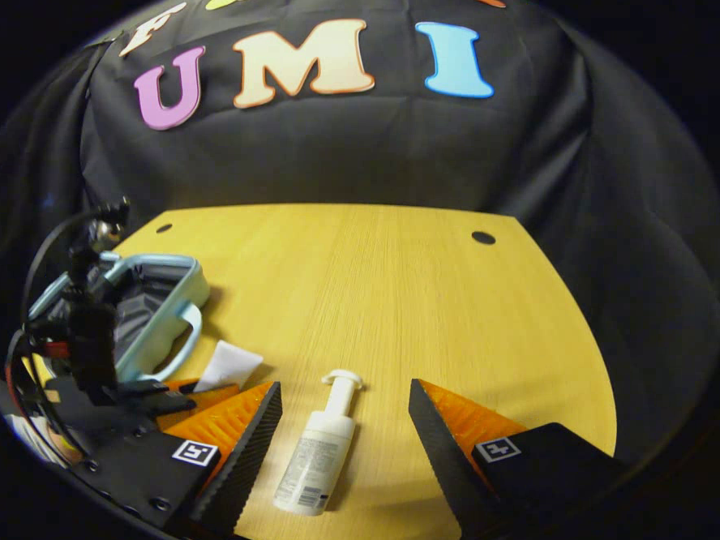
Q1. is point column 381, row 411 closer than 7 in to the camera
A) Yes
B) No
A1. B

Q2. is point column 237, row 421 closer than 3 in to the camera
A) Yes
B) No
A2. B

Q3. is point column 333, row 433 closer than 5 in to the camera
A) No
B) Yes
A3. A

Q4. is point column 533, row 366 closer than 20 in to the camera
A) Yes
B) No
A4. A

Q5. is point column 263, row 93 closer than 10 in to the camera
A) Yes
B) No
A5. B

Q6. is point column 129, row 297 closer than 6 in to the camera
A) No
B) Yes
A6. A

